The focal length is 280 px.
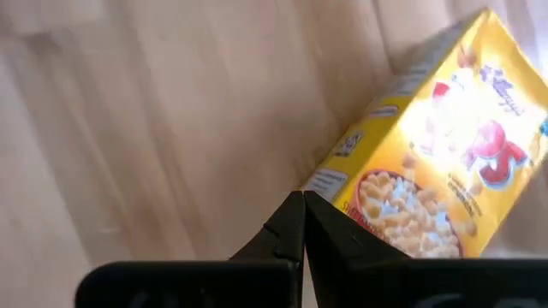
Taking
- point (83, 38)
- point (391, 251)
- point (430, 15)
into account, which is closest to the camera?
point (391, 251)

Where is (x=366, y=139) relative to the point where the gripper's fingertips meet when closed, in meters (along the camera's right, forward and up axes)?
(0.029, 0.016, 0.025)

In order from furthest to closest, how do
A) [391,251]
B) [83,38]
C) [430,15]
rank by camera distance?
[430,15], [83,38], [391,251]

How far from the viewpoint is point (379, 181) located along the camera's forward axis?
0.372 feet

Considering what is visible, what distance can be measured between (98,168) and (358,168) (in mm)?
114

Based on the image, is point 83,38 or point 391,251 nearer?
point 391,251

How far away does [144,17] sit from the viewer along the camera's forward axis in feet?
0.413

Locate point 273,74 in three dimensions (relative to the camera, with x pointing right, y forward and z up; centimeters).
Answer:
(-0.3, 14.0, 4.1)

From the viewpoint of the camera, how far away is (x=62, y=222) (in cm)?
12.1

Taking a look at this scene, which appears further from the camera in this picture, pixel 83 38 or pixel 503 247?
pixel 503 247

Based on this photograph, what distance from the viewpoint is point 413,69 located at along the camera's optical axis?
142 millimetres

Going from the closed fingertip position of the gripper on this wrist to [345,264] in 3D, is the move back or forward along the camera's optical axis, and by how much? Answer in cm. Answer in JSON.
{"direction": "back", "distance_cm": 5.2}

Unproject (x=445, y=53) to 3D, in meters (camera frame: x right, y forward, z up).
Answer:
(0.075, 0.125, 0.046)

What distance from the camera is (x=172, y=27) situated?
0.422 feet

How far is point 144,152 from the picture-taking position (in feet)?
0.419

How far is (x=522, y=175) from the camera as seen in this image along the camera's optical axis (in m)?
0.127

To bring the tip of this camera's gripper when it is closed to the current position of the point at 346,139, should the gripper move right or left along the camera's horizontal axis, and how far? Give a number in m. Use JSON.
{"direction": "right", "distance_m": 0.023}

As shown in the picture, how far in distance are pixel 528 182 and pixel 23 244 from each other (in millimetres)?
280

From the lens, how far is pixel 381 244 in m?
0.064

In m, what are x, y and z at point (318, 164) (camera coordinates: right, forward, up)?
(0.020, 0.146, -0.005)

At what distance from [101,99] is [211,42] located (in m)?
0.056

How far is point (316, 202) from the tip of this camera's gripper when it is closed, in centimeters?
1.8

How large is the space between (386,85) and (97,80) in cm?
14.4

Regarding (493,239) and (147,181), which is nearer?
(147,181)

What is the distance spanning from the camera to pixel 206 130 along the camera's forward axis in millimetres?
134

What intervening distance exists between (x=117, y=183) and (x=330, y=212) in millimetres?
99
